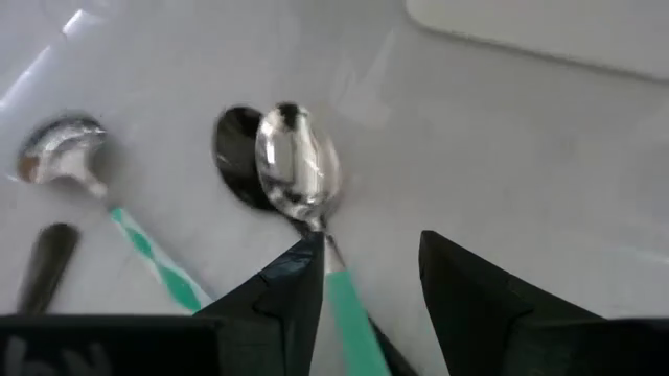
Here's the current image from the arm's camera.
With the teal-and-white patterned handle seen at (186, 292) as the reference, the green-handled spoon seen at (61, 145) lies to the left in the picture.
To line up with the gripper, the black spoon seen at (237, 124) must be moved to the right in this image.
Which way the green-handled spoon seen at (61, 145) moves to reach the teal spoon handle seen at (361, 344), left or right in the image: right.
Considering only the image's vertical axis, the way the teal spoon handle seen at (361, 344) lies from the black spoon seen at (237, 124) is down.
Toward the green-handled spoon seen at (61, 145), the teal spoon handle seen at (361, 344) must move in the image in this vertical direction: up.
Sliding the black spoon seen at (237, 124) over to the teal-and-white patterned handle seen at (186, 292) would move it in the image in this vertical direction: down.
